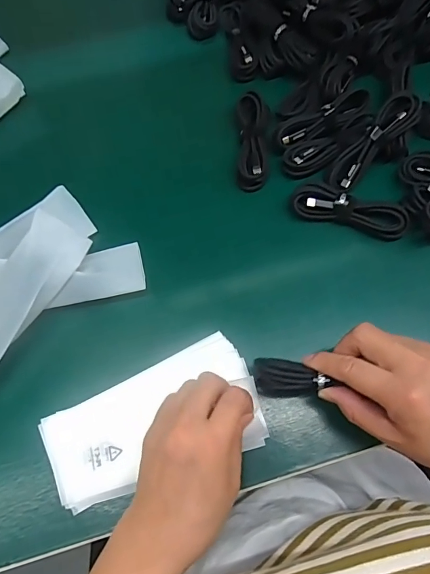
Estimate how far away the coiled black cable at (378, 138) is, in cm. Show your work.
Endpoints: (329, 185), (417, 96)
Actual size ~ 12.1 cm
Size in the image = sqrt((417 - 329)**2 + (185 - 96)**2) = 125 px
Focal length ~ 410 px
Distance = focal length * actual size / size in the image = 410 * 12.1 / 125 = 39.7 cm
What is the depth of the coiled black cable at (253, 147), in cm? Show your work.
Endpoints: (252, 91), (252, 192)
Actual size ~ 10.4 cm
Size in the image = 192 - 91 = 101 px
Distance = focal length * actual size / size in the image = 410 * 10.4 / 101 = 42.2 cm
